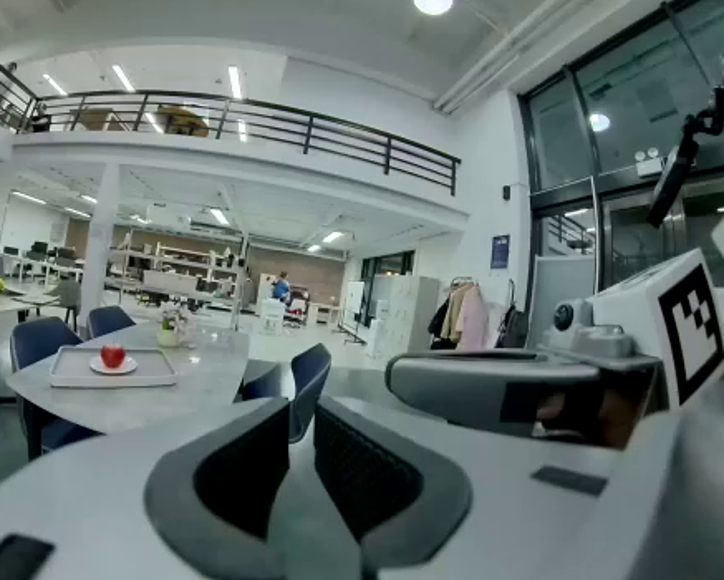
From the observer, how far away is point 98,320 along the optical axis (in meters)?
0.77

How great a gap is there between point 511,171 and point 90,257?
5.89 m

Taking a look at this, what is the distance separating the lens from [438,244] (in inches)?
184.41

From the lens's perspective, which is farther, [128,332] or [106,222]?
[106,222]

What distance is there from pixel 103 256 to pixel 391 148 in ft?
15.07

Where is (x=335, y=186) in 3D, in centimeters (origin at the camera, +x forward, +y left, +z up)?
(325.8, 32.6, 142.4)

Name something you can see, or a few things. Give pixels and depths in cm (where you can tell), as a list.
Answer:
- white plate [123, 368]: 52.4 cm
- tray [72, 378]

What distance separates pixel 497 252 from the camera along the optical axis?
3432mm

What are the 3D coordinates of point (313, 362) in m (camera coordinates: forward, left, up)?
(1.142, 0.218, -0.344)

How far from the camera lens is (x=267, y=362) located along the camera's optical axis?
133.09 inches

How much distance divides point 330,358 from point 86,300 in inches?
136.39

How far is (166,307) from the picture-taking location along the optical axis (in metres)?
0.88

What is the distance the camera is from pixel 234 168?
2.69 meters

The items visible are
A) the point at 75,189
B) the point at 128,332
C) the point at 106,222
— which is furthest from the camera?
the point at 75,189

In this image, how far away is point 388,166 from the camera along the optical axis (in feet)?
12.40

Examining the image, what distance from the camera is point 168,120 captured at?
2461 millimetres

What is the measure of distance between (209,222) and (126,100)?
289.6 centimetres

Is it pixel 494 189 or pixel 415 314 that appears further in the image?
pixel 415 314
